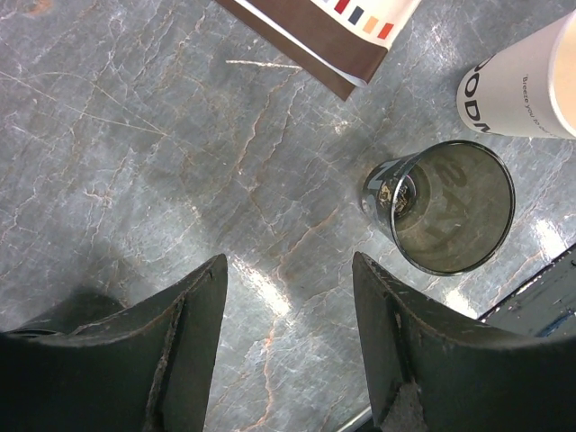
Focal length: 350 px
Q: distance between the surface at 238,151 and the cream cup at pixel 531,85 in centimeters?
~21.0 centimeters
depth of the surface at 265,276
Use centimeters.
~31.1 centimeters
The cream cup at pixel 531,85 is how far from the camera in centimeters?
~22.2 centimeters
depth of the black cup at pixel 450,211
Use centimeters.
~28.3 centimeters
